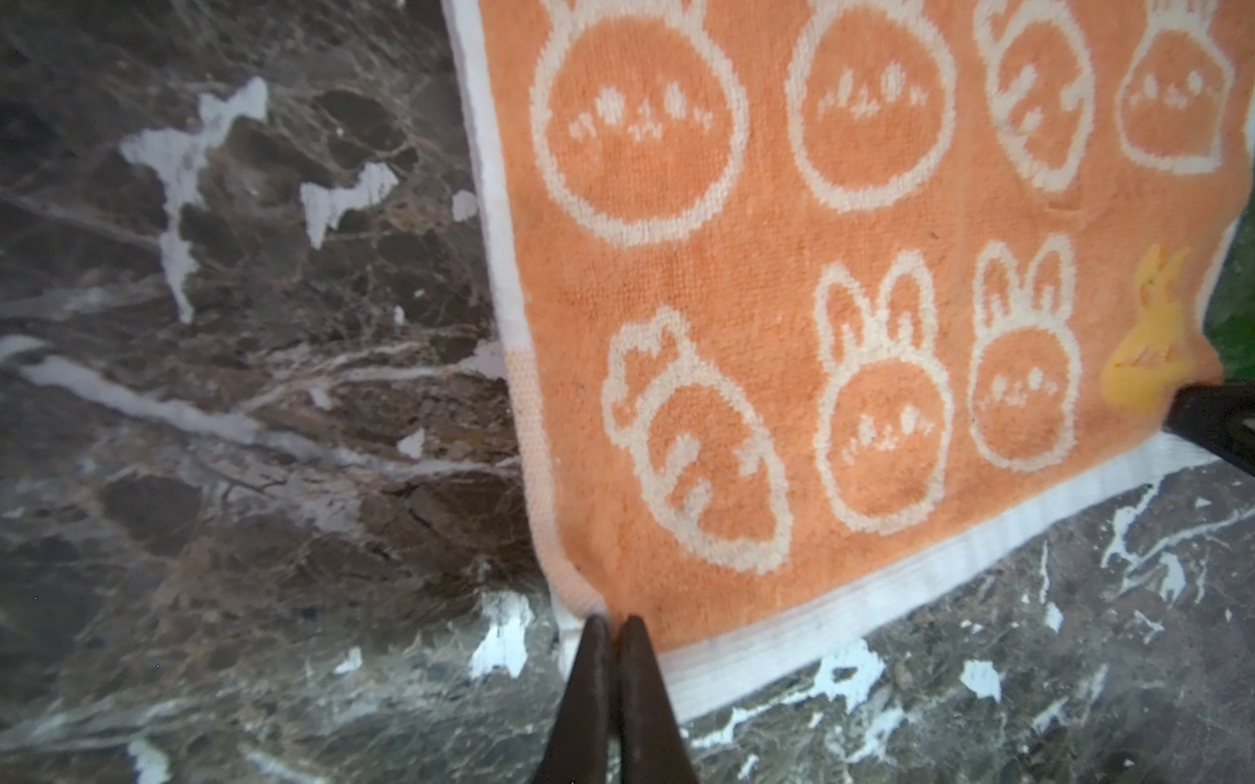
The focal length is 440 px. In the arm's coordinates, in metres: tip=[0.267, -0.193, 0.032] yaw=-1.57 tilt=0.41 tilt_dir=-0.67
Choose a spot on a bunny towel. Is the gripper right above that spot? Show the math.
Bunny towel: at (860, 232)
Spot straight below the gripper: (593, 609)
Error right in the image ~ 0.071 m
Error up in the image ~ 0.086 m
Image right, in the arm's axes = (cos(yaw), sin(yaw)) = (cos(-1.57), sin(-1.57)) = (0.001, -1.000)
Image up, in the arm's axes = (-sin(yaw), cos(yaw)) = (1.000, 0.001)
Move = error right * image right + error up * image up = 0.071 * (0.001, -1.000) + 0.086 * (1.000, 0.001) = (0.086, -0.071) m
Goal = tip + move = (0.267, -0.193) + (0.086, -0.071) = (0.353, -0.264) m
Length of the move = sqrt(0.086**2 + (-0.071)**2) = 0.112 m
Lined up (within 0.02 m)? 0.112 >= 0.02, so no
